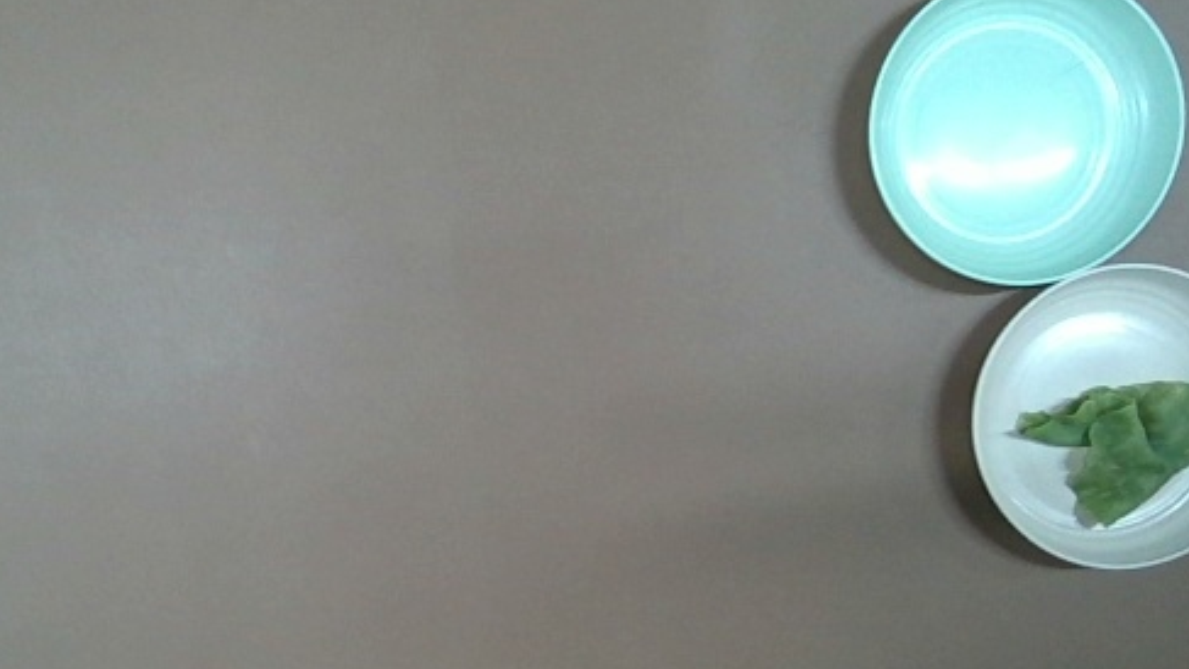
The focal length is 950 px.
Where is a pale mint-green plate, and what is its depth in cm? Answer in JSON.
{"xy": [1029, 94], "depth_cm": 60.8}
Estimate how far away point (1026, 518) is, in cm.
61.8
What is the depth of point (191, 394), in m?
0.634
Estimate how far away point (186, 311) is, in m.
0.630
